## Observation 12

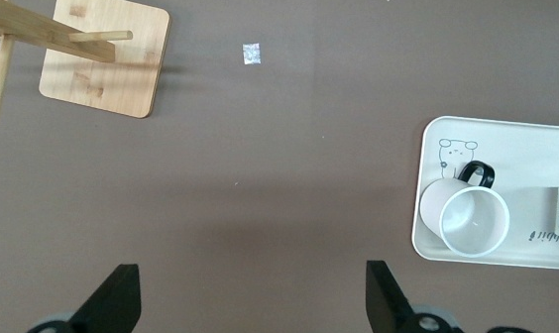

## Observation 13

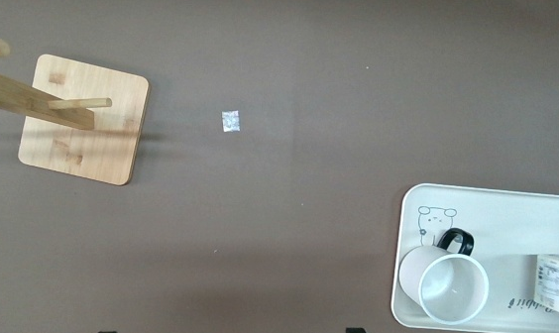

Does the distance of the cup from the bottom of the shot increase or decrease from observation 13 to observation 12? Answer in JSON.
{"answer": "increase"}
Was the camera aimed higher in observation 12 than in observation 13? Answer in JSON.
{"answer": "no"}
